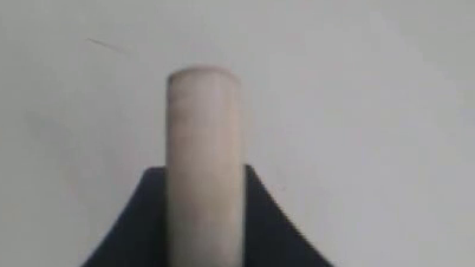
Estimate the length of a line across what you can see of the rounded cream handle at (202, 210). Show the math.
Real size ~ 1.2 cm
Opposite edges: (167, 210), (245, 210)
Size in pixels = 245 - 167 = 78 px
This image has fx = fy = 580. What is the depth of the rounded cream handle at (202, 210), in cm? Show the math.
Distance = focal length * real size / size in pixels = 580 * 1.2 / 78 = 8.9 cm
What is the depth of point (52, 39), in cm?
62.1
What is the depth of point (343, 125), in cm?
44.5
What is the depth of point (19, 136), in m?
0.516
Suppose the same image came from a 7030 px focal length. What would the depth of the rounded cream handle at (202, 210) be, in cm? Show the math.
Distance = focal length * real size / size in pixels = 7030 * 1.2 / 78 = 108.2 cm
